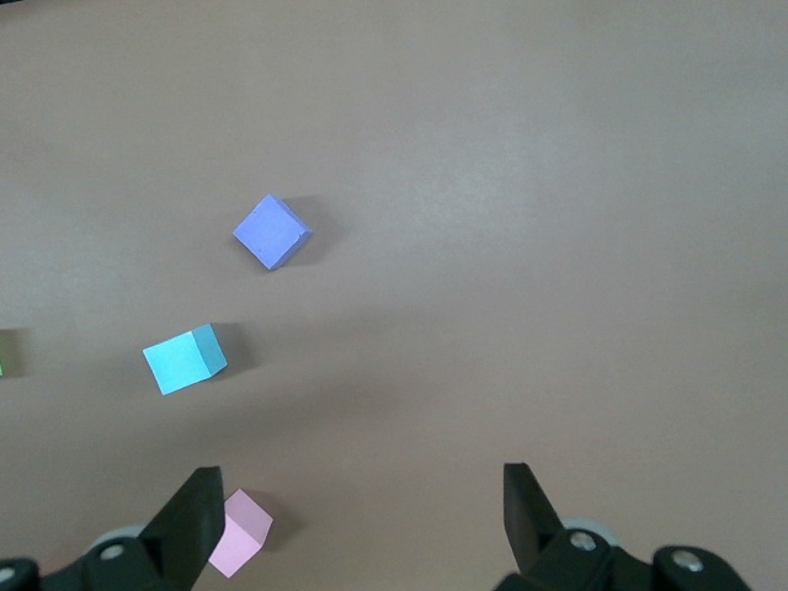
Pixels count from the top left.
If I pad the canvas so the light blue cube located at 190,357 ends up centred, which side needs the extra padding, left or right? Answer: Left.
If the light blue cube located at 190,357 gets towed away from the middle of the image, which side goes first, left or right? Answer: Left.
